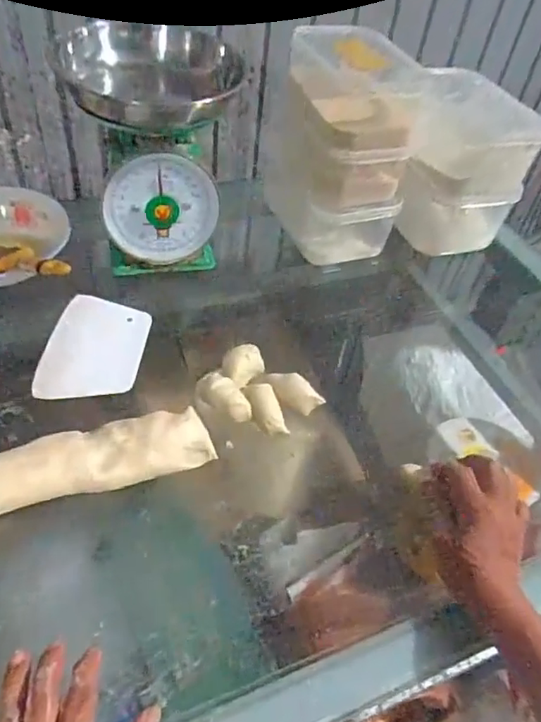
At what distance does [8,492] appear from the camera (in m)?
0.46

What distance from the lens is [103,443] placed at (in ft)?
1.61

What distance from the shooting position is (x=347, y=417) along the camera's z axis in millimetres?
1283

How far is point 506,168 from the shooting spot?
72.1 centimetres

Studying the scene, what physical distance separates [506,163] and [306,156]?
0.26 meters

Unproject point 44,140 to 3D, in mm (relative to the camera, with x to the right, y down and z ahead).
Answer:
(-379, -370, 924)

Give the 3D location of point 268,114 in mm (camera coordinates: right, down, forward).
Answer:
(-3, -486, 1088)

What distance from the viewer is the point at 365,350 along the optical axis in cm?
123.9

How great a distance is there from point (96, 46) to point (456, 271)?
72.3 cm

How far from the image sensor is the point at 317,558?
994 mm

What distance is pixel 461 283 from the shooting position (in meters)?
1.03

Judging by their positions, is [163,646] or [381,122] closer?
[381,122]

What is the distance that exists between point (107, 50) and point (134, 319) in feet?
0.95

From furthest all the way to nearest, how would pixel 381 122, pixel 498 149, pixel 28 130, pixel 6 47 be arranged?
pixel 28 130 > pixel 6 47 > pixel 498 149 > pixel 381 122

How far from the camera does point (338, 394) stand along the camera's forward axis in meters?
1.29

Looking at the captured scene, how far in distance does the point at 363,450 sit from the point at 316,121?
30.93 inches

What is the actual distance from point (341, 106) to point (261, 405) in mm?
399

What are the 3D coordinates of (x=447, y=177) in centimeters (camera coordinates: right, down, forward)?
(23.5, -24.4, 73.1)

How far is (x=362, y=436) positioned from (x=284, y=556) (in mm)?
371

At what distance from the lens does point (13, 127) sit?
2.925 feet

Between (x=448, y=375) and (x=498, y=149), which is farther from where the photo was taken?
(x=448, y=375)

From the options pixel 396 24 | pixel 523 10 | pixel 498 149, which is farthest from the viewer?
pixel 523 10

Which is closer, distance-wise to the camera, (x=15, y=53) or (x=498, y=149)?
(x=498, y=149)
